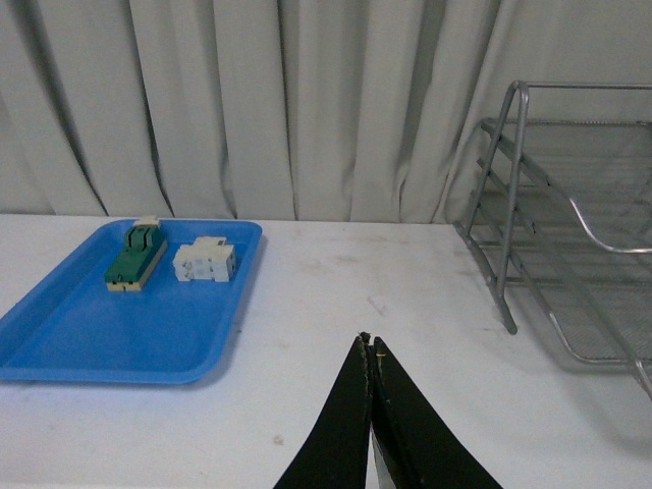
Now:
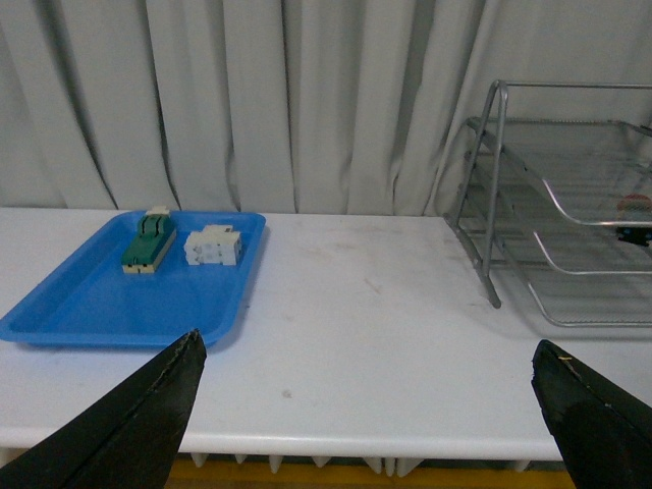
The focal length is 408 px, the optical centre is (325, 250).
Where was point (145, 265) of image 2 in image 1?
[130, 282]
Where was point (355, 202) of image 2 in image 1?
[358, 208]
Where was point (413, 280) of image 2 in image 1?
[420, 300]
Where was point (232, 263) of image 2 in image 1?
[225, 279]
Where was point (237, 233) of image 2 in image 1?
[231, 247]
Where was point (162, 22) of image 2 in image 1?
[145, 17]
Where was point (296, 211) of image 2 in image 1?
[296, 218]
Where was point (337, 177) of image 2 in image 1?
[339, 183]
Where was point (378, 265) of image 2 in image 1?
[382, 281]
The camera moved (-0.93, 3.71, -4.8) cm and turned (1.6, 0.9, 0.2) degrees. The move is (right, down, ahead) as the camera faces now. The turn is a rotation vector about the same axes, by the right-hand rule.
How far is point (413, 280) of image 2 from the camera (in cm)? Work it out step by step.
In image 1: (420, 300)
Lens distortion: small
With the camera's turn undone = (420, 300) rotated by (-1.6, -0.9, -0.2) degrees = (414, 311)
Parallax in y = 311 - 280 = 31 px
Pixels from centre = 311 - 250 = 61 px
Depth = (focal length · move down - pixels from centre · move ahead) / parallax = (408 · 3.71 - 61 · (-4.8)) / 31 = (1513.68 - (-292.8)) / 31 = 1806.48 / 31 = 58.3 cm
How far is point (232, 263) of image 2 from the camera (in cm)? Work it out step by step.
In image 1: (225, 279)
Lens distortion: small
With the camera's turn undone = (225, 279) rotated by (-1.6, -0.9, -0.2) degrees = (218, 291)
Parallax in y = 291 - 263 = 28 px
Pixels from centre = 291 - 250 = 41 px
Depth = (focal length · move down - pixels from centre · move ahead) / parallax = (408 · 3.71 - 41 · (-4.8)) / 28 = (1513.68 - (-196.8)) / 28 = 1710.48 / 28 = 61.1 cm
